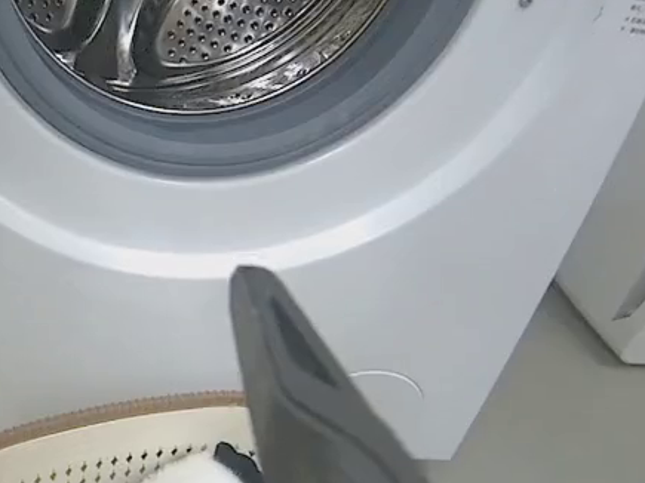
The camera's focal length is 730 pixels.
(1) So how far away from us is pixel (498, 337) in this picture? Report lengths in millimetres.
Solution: 675 millimetres
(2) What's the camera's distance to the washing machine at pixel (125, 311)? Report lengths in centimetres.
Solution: 56.0 centimetres
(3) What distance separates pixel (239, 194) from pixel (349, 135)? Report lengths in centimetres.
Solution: 8.9 centimetres
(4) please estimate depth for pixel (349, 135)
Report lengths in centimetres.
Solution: 55.1 centimetres
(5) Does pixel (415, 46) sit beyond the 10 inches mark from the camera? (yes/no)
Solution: yes
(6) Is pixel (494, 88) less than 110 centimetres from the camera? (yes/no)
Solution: yes
